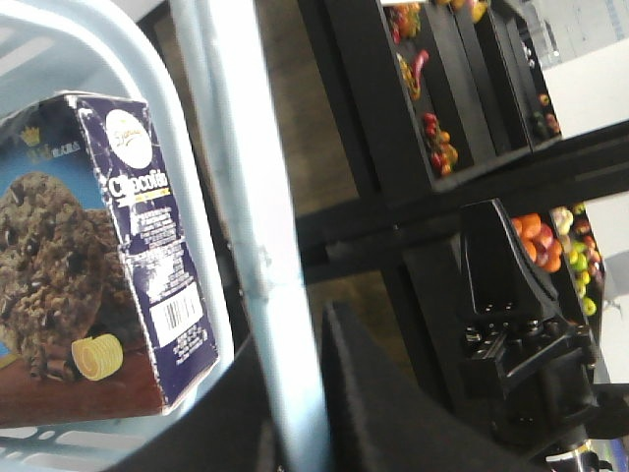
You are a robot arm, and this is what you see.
What depth would a depth sensor at the camera report for the point at x=150, y=377, in centimetres?
17.5 centimetres
the depth at the point at x=341, y=383, in centimetres?
7.8 centimetres
In this picture, how far from the camera is the point at x=108, y=434, in centimetres?
24.4 centimetres
